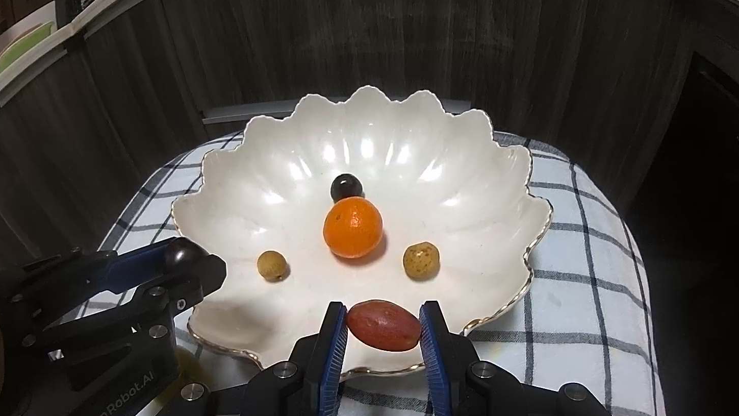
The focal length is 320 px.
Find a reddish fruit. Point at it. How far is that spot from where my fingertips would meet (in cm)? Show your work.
Where the fingertips would meet: pixel (385, 313), depth ~ 12.9 cm
Reddish fruit: pixel (382, 325), depth ~ 10.8 cm
Ahead = object depth - fingertip depth = 10.8 - 12.9 = -2.1 cm
Right of the fingertips ~ -0.1 cm
Down from the fingertips ~ -0.1 cm
Distance = sqrt(ahead**2 + right**2 + down**2) = sqrt((-2.1)**2 + (-0.1)**2 + (-0.1)**2) = 2.1 cm
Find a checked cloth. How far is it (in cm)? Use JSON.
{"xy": [578, 299], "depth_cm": 20.6}
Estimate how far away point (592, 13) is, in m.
0.33
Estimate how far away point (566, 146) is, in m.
0.53
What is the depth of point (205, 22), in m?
0.43
